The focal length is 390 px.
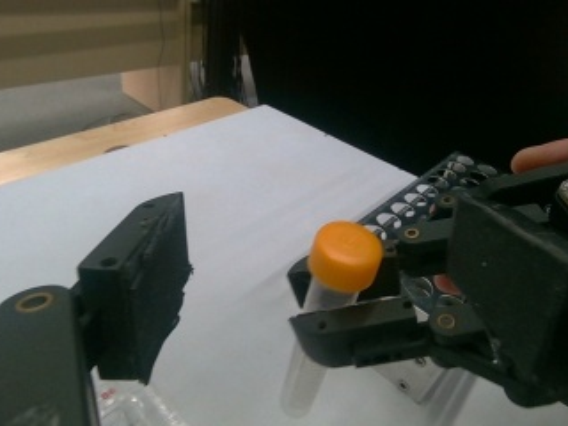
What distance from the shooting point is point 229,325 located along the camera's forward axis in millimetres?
288

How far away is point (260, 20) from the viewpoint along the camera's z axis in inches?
55.30

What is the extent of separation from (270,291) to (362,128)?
1010 mm

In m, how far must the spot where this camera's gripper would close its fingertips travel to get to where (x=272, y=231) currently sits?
0.272

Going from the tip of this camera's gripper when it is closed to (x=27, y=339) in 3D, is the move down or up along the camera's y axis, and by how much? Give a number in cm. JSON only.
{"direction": "down", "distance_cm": 1.7}

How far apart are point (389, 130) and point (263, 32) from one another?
0.624m

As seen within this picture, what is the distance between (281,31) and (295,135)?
93.9 cm

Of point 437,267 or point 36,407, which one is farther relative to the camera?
point 437,267

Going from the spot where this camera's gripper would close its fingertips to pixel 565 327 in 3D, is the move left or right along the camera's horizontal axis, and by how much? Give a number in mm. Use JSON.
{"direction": "right", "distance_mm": 46}

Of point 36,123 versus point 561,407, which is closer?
point 561,407

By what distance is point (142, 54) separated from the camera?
5.293 ft

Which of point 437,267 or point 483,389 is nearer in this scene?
point 437,267

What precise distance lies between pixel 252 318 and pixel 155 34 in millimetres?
1639

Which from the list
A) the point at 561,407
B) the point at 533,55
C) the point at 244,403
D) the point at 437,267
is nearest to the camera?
the point at 437,267

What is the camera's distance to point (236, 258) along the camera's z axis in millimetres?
345

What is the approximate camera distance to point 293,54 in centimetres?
134.1

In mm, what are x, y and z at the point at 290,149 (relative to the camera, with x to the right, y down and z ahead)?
(8, -85, 524)

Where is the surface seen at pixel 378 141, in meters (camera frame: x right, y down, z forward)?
(0.296, -0.224, 1.207)

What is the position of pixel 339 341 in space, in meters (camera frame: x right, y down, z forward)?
(0.018, 0.041, 0.123)

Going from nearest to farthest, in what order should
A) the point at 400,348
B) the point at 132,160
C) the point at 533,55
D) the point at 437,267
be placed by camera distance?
the point at 400,348 → the point at 437,267 → the point at 132,160 → the point at 533,55

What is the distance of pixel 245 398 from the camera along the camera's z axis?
9.68 inches

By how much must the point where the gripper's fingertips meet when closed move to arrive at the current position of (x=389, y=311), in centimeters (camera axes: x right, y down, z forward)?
(2.5, 2.9, 0.9)

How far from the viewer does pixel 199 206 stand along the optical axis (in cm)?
39.7

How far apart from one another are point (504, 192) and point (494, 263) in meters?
0.080

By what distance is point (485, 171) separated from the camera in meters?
0.385

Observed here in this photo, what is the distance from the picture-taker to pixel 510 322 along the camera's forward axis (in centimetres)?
8.4

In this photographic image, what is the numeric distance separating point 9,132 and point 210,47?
1041mm
